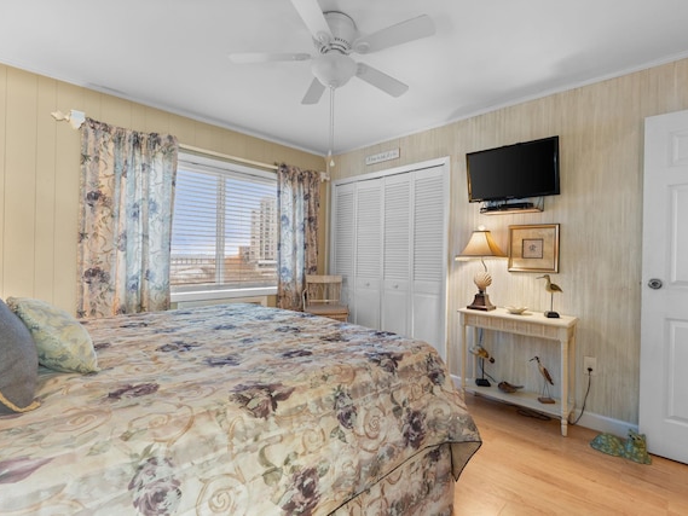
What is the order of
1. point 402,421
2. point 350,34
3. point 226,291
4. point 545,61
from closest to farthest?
point 402,421 < point 350,34 < point 545,61 < point 226,291

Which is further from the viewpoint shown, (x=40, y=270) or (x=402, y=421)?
(x=40, y=270)

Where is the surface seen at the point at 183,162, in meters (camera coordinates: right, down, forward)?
(-1.60, -0.95, 3.50)

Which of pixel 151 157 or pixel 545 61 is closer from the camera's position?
pixel 545 61

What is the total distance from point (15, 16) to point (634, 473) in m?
4.58

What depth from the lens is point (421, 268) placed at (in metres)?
3.74

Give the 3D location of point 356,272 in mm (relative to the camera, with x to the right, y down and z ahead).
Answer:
(156, 186, 4431)

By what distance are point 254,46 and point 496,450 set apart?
316cm

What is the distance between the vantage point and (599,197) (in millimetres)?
2582

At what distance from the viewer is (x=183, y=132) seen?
3.46 m

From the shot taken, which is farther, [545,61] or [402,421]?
[545,61]

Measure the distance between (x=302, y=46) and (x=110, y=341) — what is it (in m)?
2.12

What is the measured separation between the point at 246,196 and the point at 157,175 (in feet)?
3.16

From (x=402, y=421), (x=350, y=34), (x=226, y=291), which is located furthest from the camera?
(x=226, y=291)

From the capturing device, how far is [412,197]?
3832 millimetres

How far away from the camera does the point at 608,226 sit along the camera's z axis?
8.32ft

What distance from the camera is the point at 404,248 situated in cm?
392

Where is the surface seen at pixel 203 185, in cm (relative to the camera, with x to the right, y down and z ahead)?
(-146, -76, 365)

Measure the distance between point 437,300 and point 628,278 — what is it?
1590 millimetres

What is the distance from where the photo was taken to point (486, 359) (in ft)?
10.3

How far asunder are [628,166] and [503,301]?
1361mm

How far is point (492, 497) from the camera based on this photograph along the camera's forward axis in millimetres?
1810

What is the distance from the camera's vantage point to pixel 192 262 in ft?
11.7
